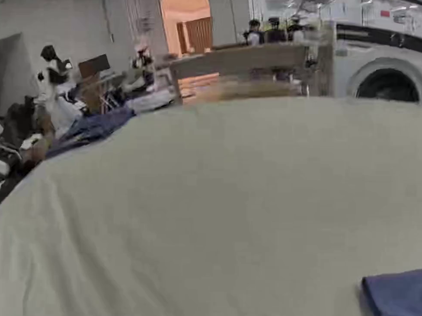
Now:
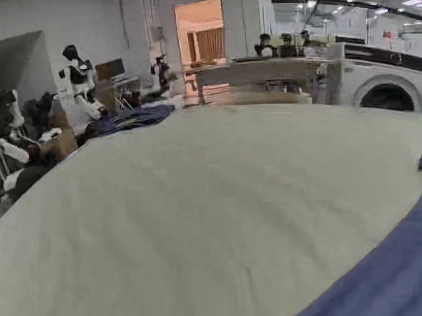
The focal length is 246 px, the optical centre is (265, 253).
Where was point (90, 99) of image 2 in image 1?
[72, 100]
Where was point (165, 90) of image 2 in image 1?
[150, 85]
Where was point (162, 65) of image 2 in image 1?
[145, 58]
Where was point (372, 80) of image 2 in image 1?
[371, 64]
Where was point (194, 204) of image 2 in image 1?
[91, 311]
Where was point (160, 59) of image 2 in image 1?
[143, 53]
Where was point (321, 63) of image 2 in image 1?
[312, 47]
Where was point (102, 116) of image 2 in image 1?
[82, 118]
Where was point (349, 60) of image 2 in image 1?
[344, 42]
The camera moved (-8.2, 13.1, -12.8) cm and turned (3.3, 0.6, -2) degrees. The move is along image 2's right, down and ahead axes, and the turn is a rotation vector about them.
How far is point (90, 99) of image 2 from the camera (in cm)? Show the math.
Same point in image 1: (72, 100)
Lens distortion: too large to triangulate
Depth: about 235.5 cm
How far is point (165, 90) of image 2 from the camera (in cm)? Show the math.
Same point in image 1: (150, 85)
Lens distortion: too large to triangulate
Depth: about 284.9 cm
